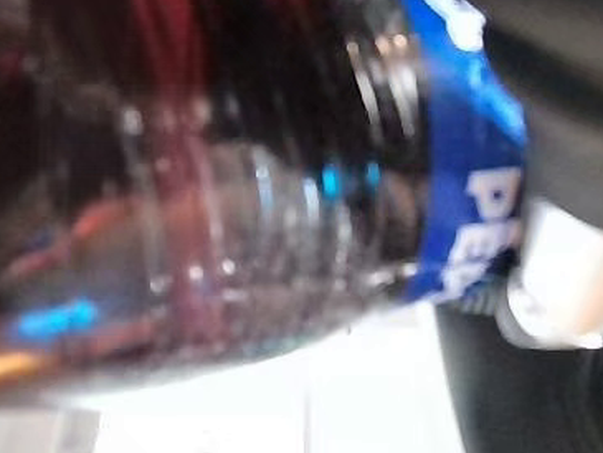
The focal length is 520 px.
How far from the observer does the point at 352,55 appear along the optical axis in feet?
0.227

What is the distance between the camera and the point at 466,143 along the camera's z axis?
0.073 metres

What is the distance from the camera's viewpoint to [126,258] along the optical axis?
0.195 feet

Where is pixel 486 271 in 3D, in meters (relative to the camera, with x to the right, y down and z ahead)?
(0.032, 0.008, 0.086)

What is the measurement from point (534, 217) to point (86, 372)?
0.215ft

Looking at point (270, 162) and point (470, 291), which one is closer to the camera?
point (270, 162)

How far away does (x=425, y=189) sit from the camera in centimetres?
7.5

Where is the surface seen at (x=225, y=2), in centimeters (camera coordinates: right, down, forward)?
(-0.9, -2.8, 6.4)

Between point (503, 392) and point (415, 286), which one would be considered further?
point (503, 392)

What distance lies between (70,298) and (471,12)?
0.063 meters

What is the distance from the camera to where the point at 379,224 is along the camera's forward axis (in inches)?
2.89

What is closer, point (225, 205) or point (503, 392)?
point (225, 205)

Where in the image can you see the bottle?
(137, 141)

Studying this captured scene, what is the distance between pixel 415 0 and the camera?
7.2cm

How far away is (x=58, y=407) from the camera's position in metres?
0.073

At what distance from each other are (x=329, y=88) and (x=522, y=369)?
101 millimetres

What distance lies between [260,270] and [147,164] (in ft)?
0.061

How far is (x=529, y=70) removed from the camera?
0.194 ft
